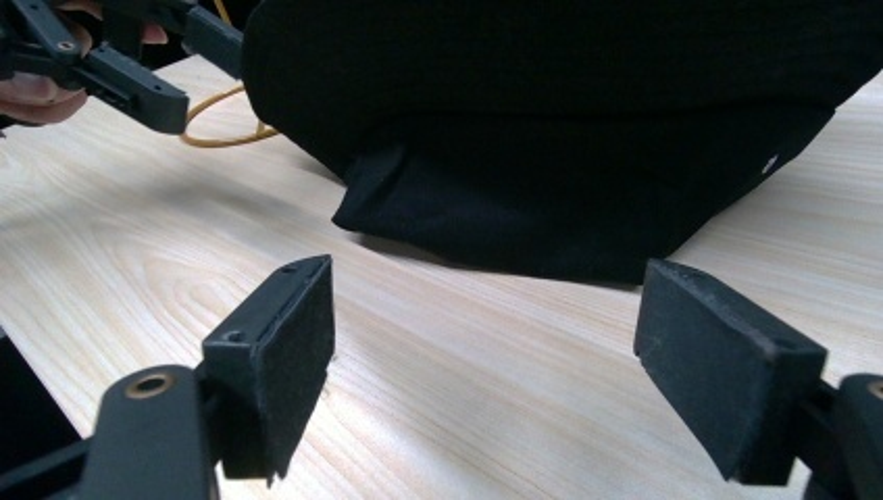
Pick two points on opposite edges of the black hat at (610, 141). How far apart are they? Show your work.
Actual size ≈ 23.5 cm
Edge pixels: (296, 141), (809, 141)
Size in the image = 809 − 296 = 513 px
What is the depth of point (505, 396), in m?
0.16
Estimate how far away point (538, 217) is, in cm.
19.6
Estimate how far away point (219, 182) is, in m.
0.32
